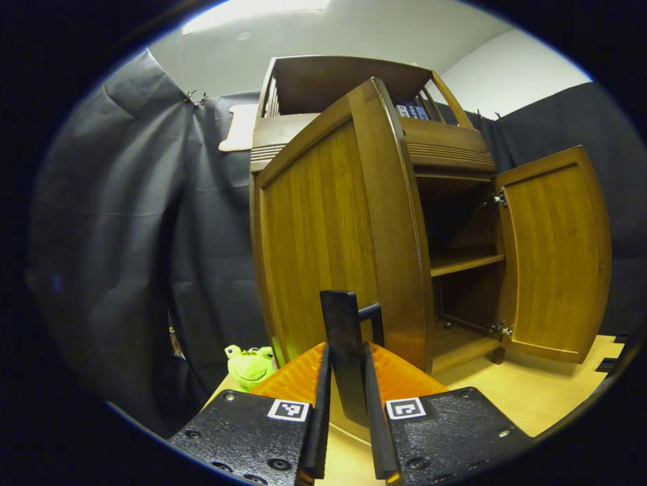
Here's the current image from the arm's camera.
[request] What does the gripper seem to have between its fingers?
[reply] A dark upright door handle
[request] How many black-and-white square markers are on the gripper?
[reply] Two
[request] i need the depth for point column 496, row 357
Answer in meters. Answer in JSON.
[reply] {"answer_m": 0.382}
[request] Depth estimate for point column 440, row 391, please. Answer in meters. Answer in JSON.
[reply] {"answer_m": 0.060}
[request] Which of the dark upright handle at column 341, row 337 and the green frog toy at column 251, row 364 is at the front, depth-wise? Answer in JSON.
[reply] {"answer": "dark upright handle"}
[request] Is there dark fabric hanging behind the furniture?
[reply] Yes, black curtains
[request] What's the distance from my viewpoint to point column 482, row 131, in meters? Answer in JSON.
[reply] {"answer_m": 0.793}
